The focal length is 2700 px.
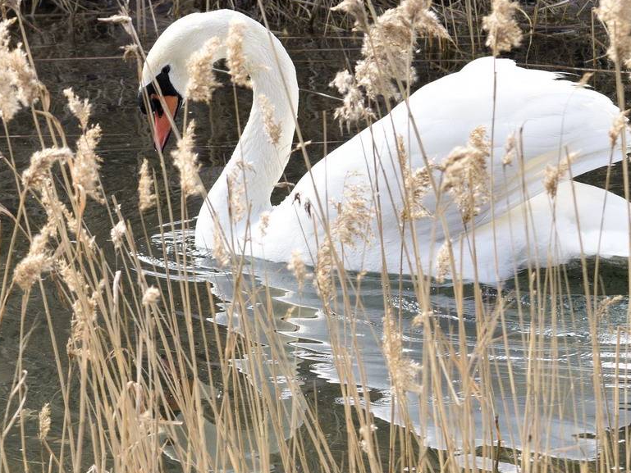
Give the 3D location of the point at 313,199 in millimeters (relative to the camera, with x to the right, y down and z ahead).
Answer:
(-5, -118, 8609)

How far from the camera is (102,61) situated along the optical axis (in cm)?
1646

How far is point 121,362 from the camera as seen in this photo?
474cm

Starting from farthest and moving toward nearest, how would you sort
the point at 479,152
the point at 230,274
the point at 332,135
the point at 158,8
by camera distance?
the point at 158,8, the point at 332,135, the point at 230,274, the point at 479,152

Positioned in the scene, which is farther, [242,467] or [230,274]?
[230,274]

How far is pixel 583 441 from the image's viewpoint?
580cm

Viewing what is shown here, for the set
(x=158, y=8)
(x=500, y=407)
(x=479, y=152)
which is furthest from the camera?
(x=158, y=8)

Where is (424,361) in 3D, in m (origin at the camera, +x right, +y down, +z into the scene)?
(0.19, 0.22, 4.79)

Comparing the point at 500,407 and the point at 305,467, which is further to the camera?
the point at 500,407

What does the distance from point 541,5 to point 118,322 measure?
13.4 meters

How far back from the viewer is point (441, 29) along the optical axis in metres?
4.74

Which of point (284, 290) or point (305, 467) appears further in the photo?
point (284, 290)

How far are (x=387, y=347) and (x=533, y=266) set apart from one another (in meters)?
4.59

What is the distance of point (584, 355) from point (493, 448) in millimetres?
1887

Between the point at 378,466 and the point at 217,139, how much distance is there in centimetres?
833

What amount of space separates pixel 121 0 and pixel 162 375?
12157mm

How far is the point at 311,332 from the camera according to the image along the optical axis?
8526 millimetres

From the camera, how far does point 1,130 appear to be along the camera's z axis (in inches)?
521

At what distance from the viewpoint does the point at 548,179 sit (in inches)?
180

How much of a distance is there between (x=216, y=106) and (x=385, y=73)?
32.2ft

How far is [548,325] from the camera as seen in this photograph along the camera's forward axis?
832 centimetres

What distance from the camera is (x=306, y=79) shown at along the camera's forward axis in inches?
583

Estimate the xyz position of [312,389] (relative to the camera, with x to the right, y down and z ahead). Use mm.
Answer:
(-9, 427, 7523)
